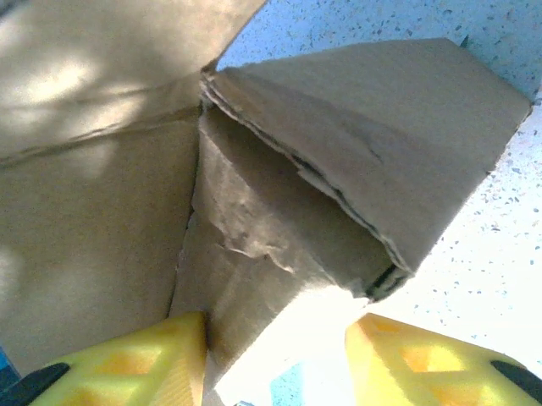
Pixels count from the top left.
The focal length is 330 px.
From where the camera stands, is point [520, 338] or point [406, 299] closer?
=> point [520, 338]
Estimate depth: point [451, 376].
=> 0.059 meters
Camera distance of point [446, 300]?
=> 0.206 meters
